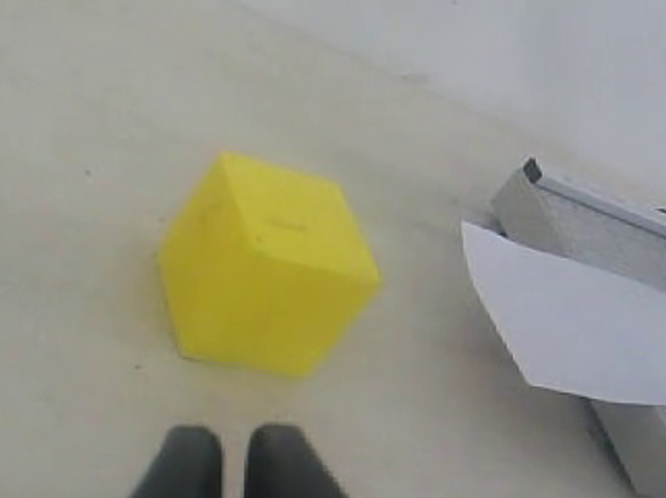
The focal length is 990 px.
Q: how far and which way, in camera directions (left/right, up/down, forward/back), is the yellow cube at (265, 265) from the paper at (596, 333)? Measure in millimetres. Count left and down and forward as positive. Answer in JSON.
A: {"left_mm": 171, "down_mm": -34, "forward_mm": -139}
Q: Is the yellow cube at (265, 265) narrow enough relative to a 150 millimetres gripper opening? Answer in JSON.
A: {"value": true}
